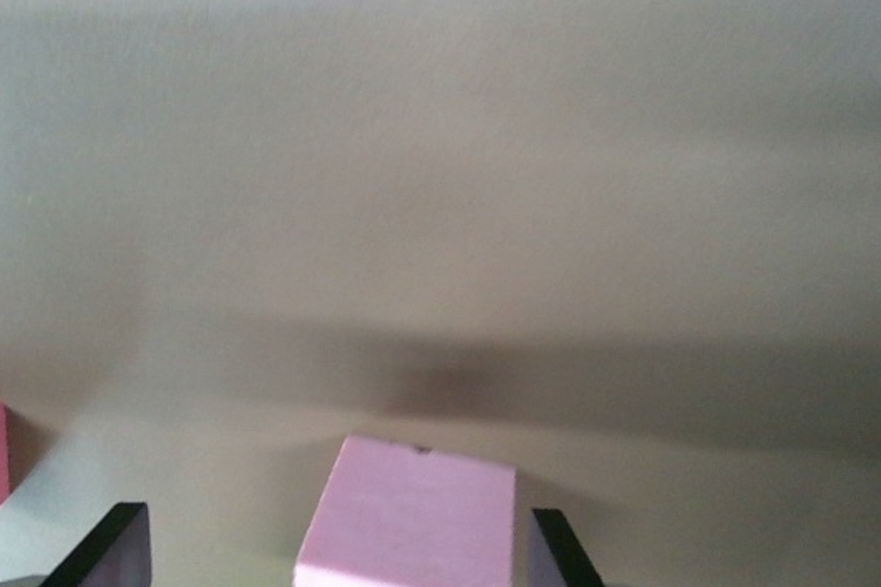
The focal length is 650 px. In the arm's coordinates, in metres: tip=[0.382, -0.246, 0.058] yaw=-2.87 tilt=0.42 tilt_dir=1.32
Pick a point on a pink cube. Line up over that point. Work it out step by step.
Pink cube: pixel (408, 572)
Where the gripper would land: (390, 396)
Offset right in the picture ≈ 0.015 m
Offset up in the picture ≈ -0.023 m
Picture right, in the arm's axes = (cos(yaw), sin(yaw)) = (cos(-2.87), sin(-2.87)) = (-0.963, -0.268)
Picture up, in the arm's axes = (-sin(yaw), cos(yaw)) = (0.268, -0.963)
Move = offset right × picture right + offset up × picture up = 0.015 × (-0.963, -0.268) + (-0.023) × (0.268, -0.963) = (-0.021, 0.018) m
Target = tip + move = (0.382, -0.246) + (-0.021, 0.018) = (0.361, -0.228) m
Distance to move = √((-0.021)² + 0.018²) = 0.028 m
Lined up before the move (within 0.02 m)? 0.028 ≥ 0.02, so no
